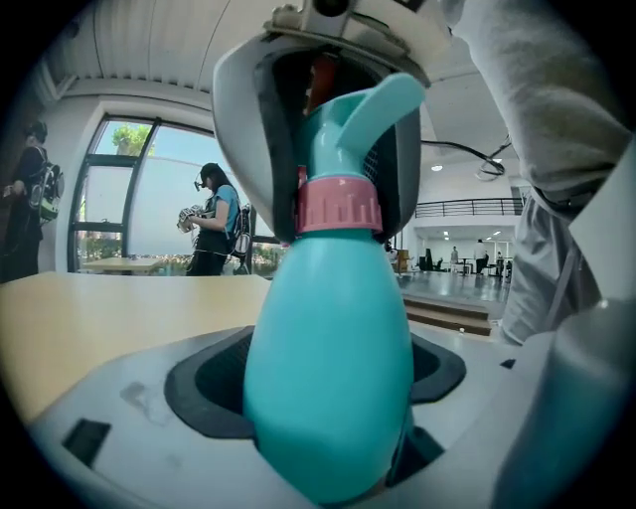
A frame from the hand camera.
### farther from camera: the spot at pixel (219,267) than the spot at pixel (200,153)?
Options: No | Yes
No

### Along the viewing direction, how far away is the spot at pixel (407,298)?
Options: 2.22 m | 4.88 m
2.22 m

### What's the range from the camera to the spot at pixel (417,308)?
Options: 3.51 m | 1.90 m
1.90 m

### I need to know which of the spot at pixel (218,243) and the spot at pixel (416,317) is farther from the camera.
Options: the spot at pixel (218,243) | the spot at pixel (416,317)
the spot at pixel (416,317)

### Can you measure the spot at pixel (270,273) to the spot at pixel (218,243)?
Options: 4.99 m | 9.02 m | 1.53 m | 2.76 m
1.53 m

